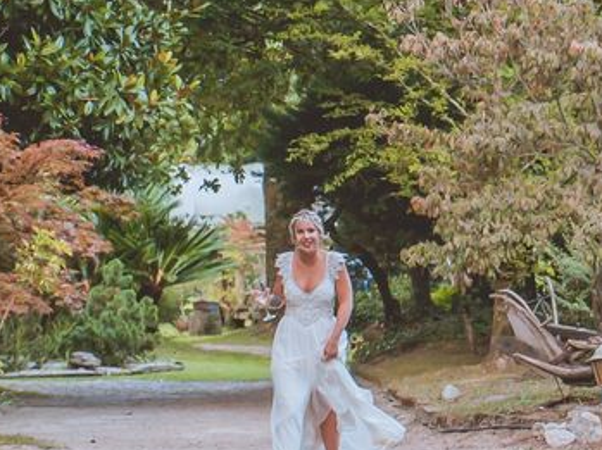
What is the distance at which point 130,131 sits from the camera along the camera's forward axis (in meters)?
16.8

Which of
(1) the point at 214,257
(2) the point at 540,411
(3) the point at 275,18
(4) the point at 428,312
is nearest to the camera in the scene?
(2) the point at 540,411

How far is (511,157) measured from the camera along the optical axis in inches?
616

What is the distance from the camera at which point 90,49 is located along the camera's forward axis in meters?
16.3

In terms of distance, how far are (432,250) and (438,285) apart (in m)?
14.6

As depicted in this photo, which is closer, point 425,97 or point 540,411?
point 540,411

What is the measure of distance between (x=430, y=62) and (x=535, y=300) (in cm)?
698

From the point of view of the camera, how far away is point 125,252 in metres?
32.0

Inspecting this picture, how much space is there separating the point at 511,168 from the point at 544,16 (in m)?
1.75

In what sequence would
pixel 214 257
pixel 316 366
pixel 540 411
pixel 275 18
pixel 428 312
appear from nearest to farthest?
1. pixel 316 366
2. pixel 540 411
3. pixel 275 18
4. pixel 428 312
5. pixel 214 257

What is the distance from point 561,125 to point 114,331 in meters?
13.5

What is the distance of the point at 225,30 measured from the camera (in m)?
21.7

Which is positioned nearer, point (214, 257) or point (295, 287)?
point (295, 287)

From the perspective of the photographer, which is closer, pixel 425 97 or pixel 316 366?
pixel 316 366

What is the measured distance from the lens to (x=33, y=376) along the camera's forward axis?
81.8ft

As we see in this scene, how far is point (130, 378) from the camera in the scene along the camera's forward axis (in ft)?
81.9

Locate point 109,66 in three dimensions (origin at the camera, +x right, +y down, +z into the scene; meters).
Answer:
(-2.02, -1.68, 16.30)

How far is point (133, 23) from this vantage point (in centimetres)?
1682

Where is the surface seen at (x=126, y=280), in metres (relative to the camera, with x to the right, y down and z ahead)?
(-3.18, 1.01, 28.05)

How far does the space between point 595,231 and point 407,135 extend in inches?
110

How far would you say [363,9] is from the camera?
20.4m

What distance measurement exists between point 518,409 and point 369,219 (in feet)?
32.2

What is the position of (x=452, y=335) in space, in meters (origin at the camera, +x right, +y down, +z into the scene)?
(2.39, 1.74, 24.30)
